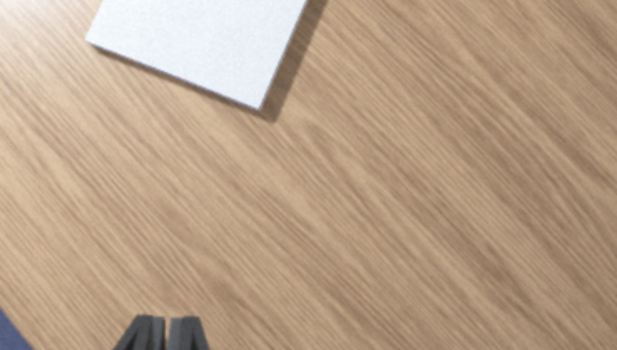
Q1. What depth would a depth sensor at the camera report for point (515, 198)?
A1. 34.7 cm.

Q2. I want to know how far point (214, 290) is from the camera.
A2. 34.8 cm.

Q3. How far is it from point (214, 290) over to point (534, 195)?
A3. 16.1 cm.

Q4. camera to point (69, 193) distance pls
A4. 35.7 cm.

Q5. Work out how far point (502, 101) is from the camera's viewpoint.
A5. 35.2 cm.

Q6. Report the point-to-point distance between point (515, 198) and point (355, 161).
A6. 8.0 cm.

Q7. For the log: distance between point (502, 101) and point (69, 193)?
A7. 22.1 cm.

